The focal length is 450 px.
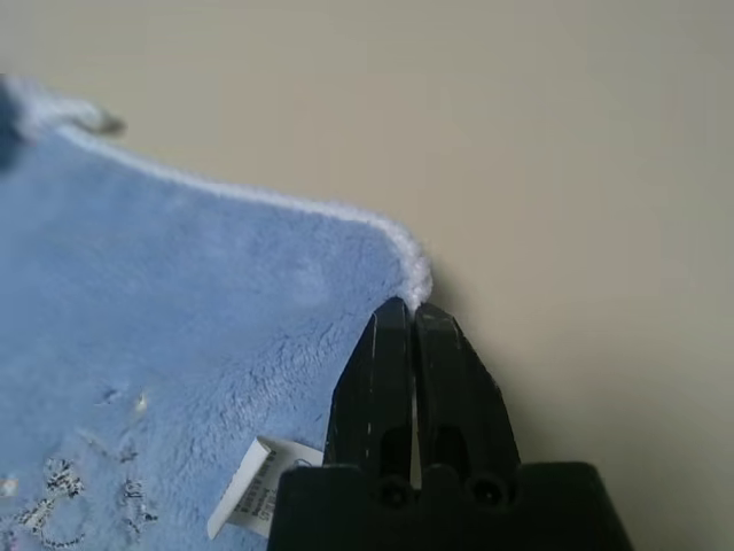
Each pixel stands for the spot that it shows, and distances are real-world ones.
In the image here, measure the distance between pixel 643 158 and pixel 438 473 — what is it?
17.7cm

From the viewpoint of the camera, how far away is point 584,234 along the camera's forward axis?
171 mm

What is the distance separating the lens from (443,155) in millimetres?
197

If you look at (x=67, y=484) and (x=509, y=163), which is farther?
(x=509, y=163)

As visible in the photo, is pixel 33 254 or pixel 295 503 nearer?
pixel 295 503

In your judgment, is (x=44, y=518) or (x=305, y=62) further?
(x=305, y=62)

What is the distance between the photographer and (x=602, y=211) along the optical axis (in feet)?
0.576

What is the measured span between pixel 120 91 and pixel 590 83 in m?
0.241

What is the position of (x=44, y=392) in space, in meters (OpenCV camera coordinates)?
(-0.099, 0.036, 0.140)

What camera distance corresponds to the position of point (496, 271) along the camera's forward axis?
0.167m

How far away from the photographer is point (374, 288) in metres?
0.144

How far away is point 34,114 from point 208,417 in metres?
0.167

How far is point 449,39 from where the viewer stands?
0.781 feet

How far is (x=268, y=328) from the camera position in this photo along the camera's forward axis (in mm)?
143

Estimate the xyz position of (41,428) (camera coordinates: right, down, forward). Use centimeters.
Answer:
(-9.6, 4.6, 13.5)

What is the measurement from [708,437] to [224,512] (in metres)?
0.139

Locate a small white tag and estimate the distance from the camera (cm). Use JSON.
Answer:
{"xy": [247, 488], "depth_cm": 11.0}

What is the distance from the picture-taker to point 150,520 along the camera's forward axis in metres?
0.122
